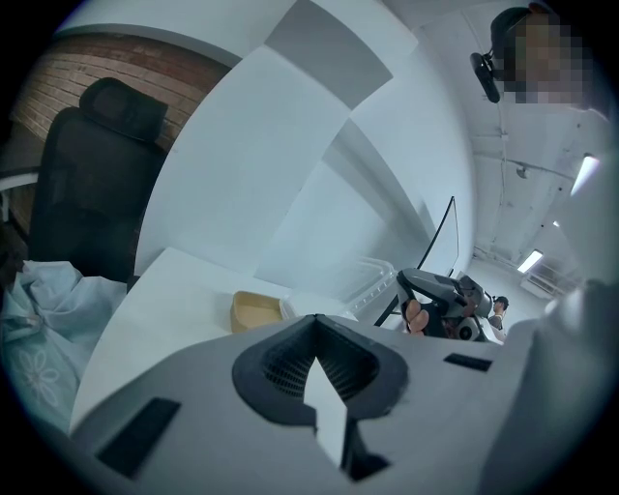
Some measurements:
Query: I'm checking: the tub at (254, 309) further than 9 in from the camera? Write 1 for yes and 0 for no.
Result: 1
Query: Looking from the camera, how much further away is pixel (185, 215) than pixel (192, 290), in inches?
Result: 2.6
Query: Any idea how far pixel (330, 219) is from the tub at (254, 309), in inches?
Result: 22.5
